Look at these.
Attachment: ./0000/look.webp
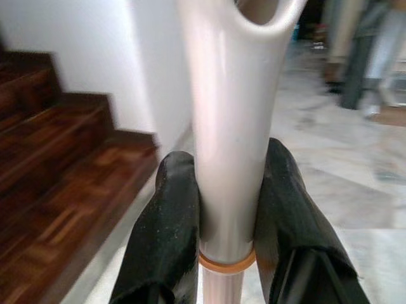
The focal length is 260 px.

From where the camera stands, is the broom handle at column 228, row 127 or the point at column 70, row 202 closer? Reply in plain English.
It's the broom handle at column 228, row 127.
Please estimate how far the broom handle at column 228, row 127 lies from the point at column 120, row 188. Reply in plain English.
Straight line: 36.3 inches.
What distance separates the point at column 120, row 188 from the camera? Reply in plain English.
The depth is 36.1 inches.
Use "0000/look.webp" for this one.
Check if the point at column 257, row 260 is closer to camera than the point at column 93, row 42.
yes
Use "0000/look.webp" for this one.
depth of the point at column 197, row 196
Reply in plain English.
It's 2.9 inches away.
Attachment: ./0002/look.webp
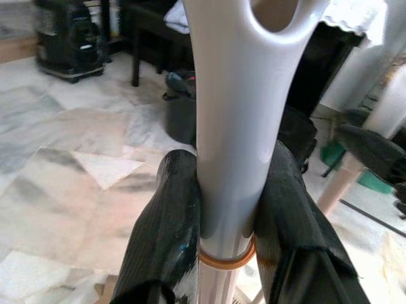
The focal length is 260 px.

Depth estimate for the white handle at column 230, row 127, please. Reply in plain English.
Approximately 2.3 inches.
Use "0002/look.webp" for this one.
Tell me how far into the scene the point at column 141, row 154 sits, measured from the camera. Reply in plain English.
Roughly 43.8 inches.
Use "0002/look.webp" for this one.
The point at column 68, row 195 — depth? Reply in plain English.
That's 35.2 inches.
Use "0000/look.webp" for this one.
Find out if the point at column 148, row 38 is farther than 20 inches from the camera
yes
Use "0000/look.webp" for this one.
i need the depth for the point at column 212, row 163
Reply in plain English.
The camera is 2.6 inches from the point at column 212, row 163.
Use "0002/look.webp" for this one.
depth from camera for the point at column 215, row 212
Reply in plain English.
Looks like 3.0 inches.
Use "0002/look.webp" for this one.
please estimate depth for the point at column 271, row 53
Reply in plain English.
Estimated at 2.2 inches.
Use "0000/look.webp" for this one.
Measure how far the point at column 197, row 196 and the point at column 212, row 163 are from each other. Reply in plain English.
That's roughly 0.5 inches.
